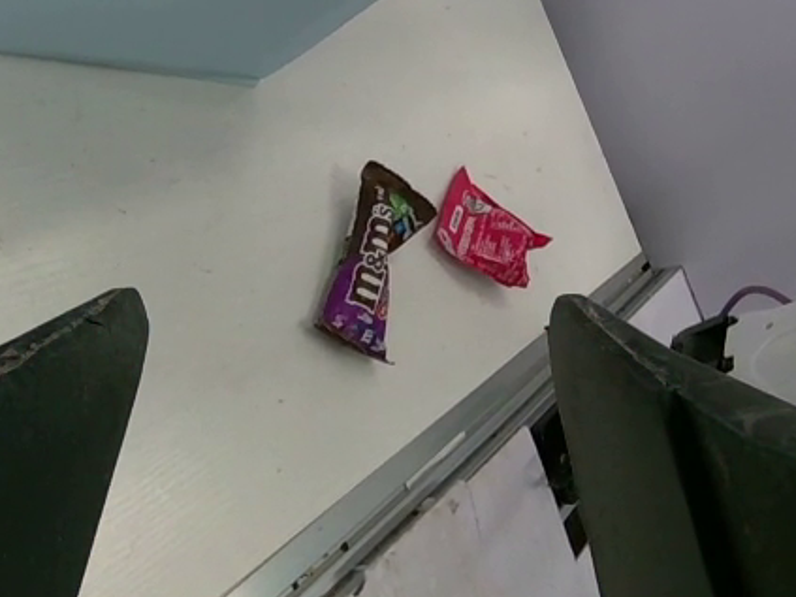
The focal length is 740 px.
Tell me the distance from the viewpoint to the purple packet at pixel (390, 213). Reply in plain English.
It's 48.8 centimeters away.

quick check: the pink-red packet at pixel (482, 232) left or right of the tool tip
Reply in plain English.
I'd say right.

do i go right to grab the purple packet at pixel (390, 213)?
yes

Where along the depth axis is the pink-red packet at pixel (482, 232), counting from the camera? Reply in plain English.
I'd estimate 58.9 centimeters.

